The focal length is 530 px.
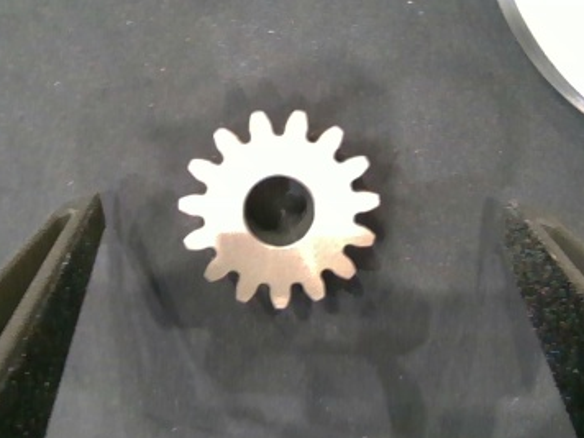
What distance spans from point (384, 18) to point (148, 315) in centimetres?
9.7

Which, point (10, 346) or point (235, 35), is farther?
point (235, 35)

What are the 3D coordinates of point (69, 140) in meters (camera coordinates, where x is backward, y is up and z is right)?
(-0.131, 0.020, -0.056)

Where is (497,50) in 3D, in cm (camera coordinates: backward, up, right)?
(-13.7, 4.2, 5.1)

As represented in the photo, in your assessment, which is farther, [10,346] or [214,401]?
[214,401]

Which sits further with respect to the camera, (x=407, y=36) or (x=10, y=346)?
(x=407, y=36)

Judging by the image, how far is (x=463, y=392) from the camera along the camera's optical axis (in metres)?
0.151

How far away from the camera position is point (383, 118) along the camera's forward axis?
137 millimetres

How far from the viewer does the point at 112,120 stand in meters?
0.131

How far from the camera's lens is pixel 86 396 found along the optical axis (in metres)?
0.142

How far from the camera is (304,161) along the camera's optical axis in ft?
0.357

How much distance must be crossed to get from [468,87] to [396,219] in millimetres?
38

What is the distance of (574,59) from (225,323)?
4.30 inches

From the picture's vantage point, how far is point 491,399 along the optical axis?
15.1 centimetres

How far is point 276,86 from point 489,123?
0.055 metres

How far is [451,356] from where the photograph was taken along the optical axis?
5.85 inches

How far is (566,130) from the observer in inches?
5.59

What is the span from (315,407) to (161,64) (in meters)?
0.100

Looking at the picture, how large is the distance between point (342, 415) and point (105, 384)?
66 mm

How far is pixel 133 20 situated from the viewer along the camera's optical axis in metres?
0.128

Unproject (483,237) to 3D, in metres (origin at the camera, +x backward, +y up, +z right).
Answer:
(-0.144, -0.005, 0.050)
